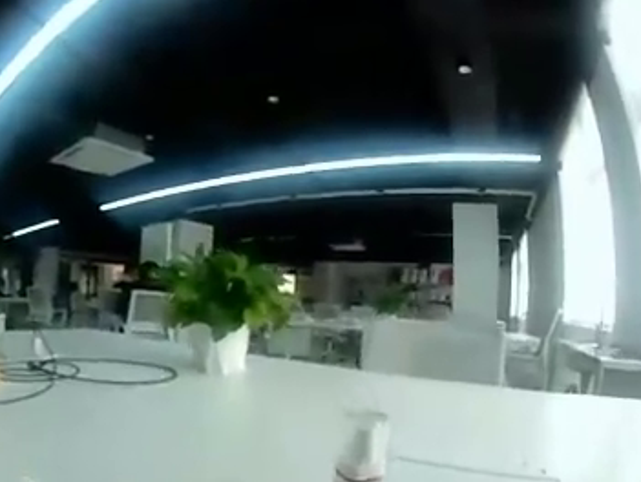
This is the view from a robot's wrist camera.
Input: What's the camera depth reading for pixel (110, 380)? A rough figure will do.
Output: 0.7 m
Input: depth from camera for pixel (309, 397)
A rough figure will do.
Output: 0.7 m
Input: Estimate the camera's range to pixel (397, 134). A rough figure will do.
Output: 3.6 m
Input: Along the viewing direction, how far away is pixel (92, 146)? A rough figure will do.
Output: 3.3 m
Input: If you measured straight from pixel (309, 397) to pixel (152, 362) with a ruler, what would you get? A rough figure will do.
Output: 0.5 m
Input: How much is the distance from pixel (298, 282) to pixel (110, 380)? A rough figure will do.
Output: 4.3 m
Input: Pixel (397, 134) to pixel (92, 146), how far? A rough figure will do.
Output: 2.9 m
Input: What distance is pixel (152, 362) from the camera at? A rough figure will do.
Output: 1.0 m
